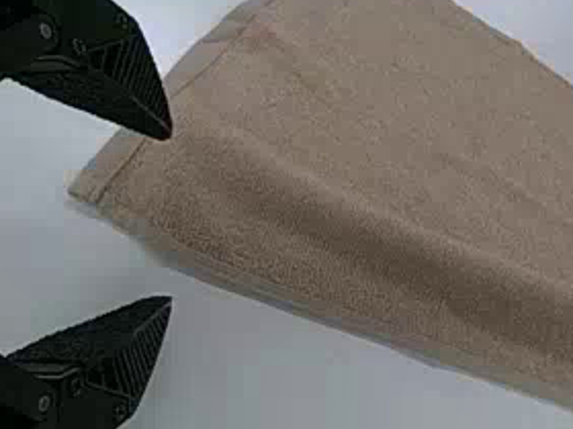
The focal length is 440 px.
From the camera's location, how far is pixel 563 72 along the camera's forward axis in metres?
0.390

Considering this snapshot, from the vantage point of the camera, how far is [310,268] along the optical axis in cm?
23.3

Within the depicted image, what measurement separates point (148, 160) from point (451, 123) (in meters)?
0.210

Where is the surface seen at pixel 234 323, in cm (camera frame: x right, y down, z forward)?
(-2.4, 5.2, 21.2)

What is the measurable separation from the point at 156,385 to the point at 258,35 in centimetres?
22.4

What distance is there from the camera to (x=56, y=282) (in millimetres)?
202

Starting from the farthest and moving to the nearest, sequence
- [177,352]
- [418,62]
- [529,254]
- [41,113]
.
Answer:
[418,62] → [529,254] → [41,113] → [177,352]

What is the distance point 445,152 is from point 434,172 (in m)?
0.022

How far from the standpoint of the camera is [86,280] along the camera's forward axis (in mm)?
205

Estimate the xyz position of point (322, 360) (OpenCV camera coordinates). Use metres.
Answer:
(0.018, 0.071, 0.214)

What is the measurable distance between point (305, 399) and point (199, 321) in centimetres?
6.1

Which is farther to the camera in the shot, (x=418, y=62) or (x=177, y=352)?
(x=418, y=62)

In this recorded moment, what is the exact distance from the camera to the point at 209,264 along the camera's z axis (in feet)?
0.724

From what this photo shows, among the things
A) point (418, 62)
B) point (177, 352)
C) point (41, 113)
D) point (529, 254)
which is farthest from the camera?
point (418, 62)

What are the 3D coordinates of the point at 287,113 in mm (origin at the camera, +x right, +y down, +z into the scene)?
(1, -63, 278)

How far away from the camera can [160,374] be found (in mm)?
195

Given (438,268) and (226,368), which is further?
(438,268)

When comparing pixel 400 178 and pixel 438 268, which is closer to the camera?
pixel 438 268

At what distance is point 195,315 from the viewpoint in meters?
0.210

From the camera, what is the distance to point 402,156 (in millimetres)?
287

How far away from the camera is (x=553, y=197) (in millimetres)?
307

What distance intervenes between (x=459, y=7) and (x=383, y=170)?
0.216 m
